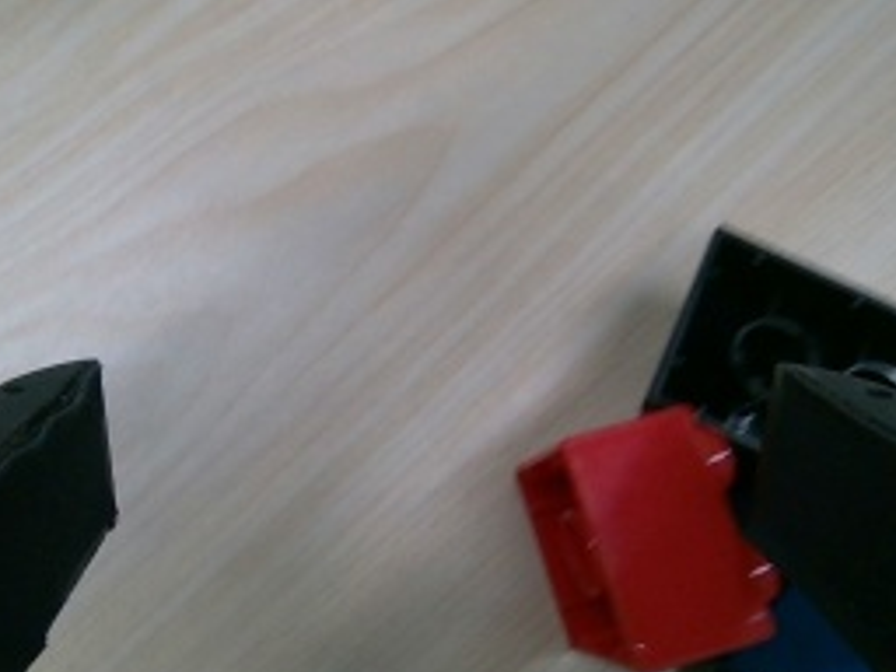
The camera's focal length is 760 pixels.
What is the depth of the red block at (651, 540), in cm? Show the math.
Actual size ≈ 3.1 cm
Edge pixels: (615, 426), (690, 663)
Size in pixels = √((690 - 615)² + (663 - 426)²) = 249 px
Depth = focal length × actual size / size in pixels = 760 × 3.1 / 249 = 9.5 cm
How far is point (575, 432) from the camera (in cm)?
13.5
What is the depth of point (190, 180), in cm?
14.7
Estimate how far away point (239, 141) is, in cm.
15.0
